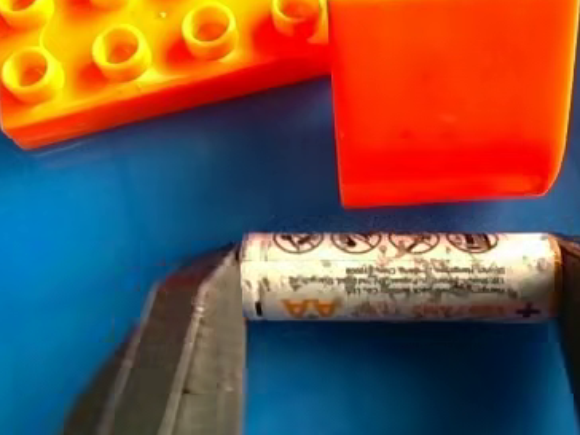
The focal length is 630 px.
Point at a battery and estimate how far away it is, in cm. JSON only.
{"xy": [399, 276], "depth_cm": 9.1}
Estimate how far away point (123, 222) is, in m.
0.108
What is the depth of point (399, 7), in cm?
8.2
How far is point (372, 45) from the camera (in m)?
0.083
